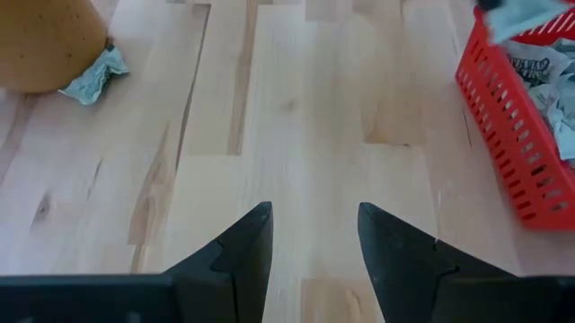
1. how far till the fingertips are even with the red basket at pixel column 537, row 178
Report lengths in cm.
5.4 centimeters
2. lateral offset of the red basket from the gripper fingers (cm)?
right: 12.9 centimeters
